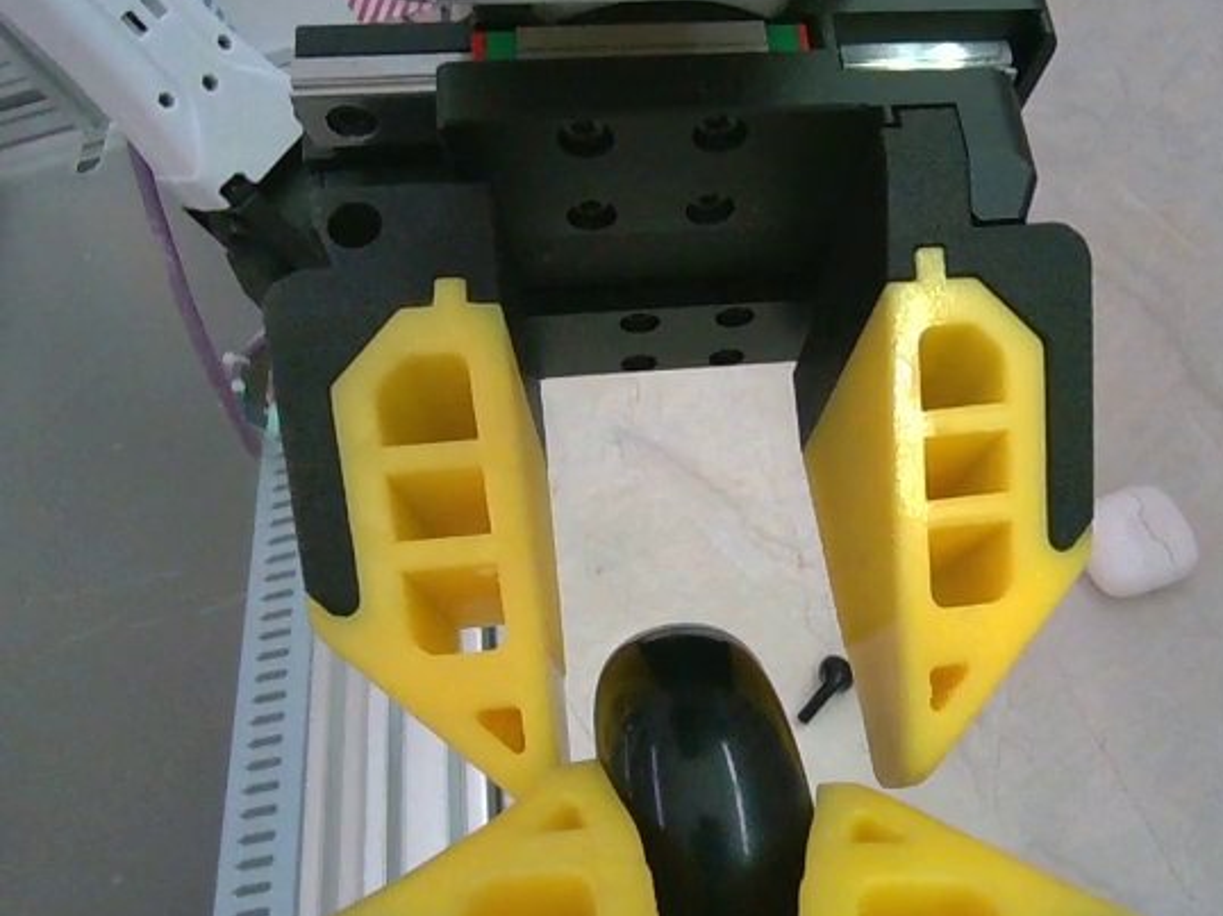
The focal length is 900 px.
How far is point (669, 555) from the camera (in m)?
0.432
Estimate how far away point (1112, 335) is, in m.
0.441
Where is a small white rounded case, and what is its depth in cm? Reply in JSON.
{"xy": [1140, 539], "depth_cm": 37.2}
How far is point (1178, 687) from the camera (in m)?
0.364
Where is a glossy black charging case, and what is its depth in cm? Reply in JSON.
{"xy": [694, 737], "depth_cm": 8.5}
